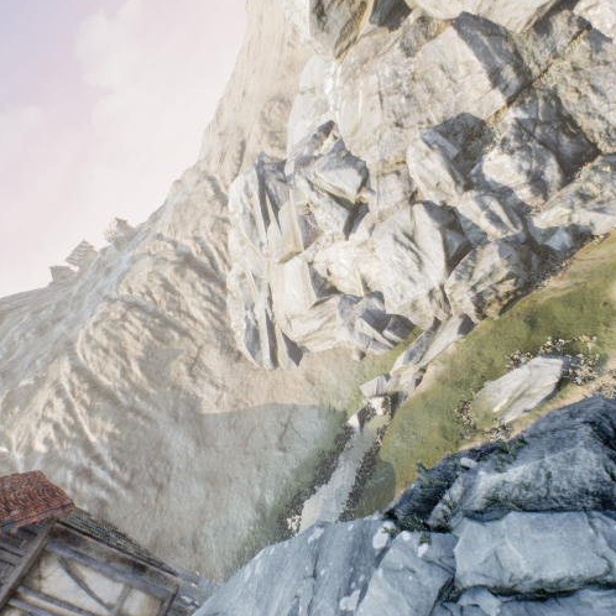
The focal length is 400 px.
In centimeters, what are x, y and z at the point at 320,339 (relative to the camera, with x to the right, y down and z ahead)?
(88, 234, 2857)

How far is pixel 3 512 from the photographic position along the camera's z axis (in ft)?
23.4

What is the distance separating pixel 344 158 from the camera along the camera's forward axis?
2678 cm

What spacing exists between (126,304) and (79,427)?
50.3ft

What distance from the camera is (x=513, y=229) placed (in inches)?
795

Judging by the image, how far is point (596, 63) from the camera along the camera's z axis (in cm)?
1911

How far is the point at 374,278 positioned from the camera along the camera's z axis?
25.7 meters

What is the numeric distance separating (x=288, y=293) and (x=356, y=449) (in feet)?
43.4

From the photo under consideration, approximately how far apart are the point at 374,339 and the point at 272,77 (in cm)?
4295

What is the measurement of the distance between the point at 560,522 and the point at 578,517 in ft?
0.55

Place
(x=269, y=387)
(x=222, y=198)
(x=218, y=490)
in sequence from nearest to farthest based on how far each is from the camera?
(x=218, y=490) → (x=269, y=387) → (x=222, y=198)

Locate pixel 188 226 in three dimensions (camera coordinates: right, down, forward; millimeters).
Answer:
(-15265, -10187, 50438)

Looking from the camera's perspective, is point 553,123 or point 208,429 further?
point 208,429

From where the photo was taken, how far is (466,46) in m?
21.1

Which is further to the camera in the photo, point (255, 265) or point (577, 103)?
point (255, 265)

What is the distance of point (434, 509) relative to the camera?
530cm

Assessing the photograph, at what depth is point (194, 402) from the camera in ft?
109

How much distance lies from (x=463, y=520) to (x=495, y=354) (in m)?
14.0

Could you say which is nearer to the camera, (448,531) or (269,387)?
(448,531)

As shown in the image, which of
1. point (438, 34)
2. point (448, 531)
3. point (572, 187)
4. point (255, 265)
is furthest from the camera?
point (255, 265)

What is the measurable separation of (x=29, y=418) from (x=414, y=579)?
163ft

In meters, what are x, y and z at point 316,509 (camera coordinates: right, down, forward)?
(0.40, 10.75, 20.55)

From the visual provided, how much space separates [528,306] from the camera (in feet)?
59.3
